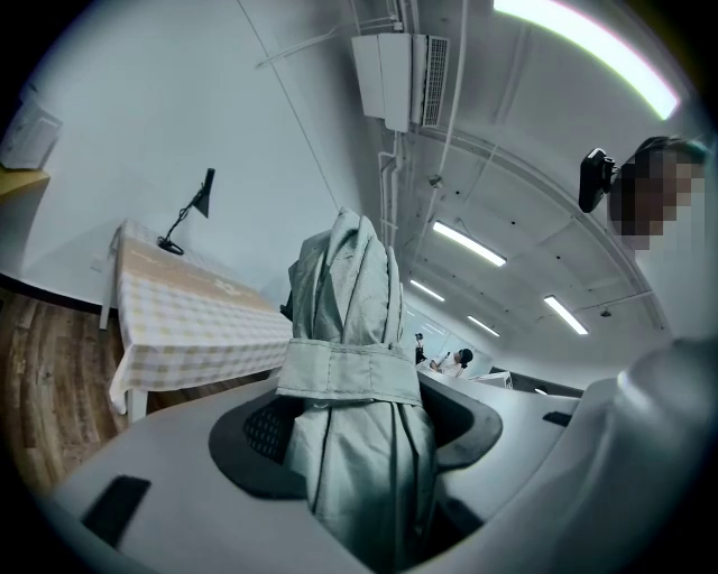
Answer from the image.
**Camera distance of the point at [301, 211] (m)?**
1.81

**So how far is the point at [292, 174] from the point at [450, 370] (m)?**
3.13

**I want to know how far the point at [440, 183] is from the point at [381, 302]. Report lengths in m.**
2.27

**Straight-line distance, the point at [301, 211] to the point at [459, 321] (m)?**
5.63

**From where the camera sits, does the point at [440, 183] lie nearer than the point at [381, 302]? Answer yes or no.**
no

**Does the point at [355, 153] lie beyond 4 m of the camera? Answer yes or no.**
no

**Let me know the depth of the point at [459, 321]. Report lengths in m.**
5.16

